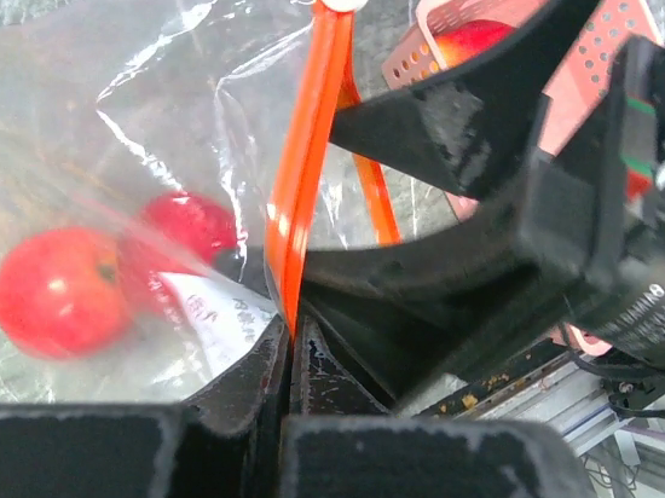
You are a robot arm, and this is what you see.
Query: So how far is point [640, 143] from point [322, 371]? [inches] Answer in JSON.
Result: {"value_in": 3.2}
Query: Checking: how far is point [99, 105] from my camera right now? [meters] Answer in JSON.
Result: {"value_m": 0.330}
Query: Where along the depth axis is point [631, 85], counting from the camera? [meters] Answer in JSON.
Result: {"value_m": 0.123}
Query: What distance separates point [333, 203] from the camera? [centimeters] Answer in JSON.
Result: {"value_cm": 38.7}
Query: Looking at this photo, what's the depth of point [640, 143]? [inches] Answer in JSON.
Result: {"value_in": 4.0}
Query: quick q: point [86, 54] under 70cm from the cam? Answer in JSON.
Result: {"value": true}
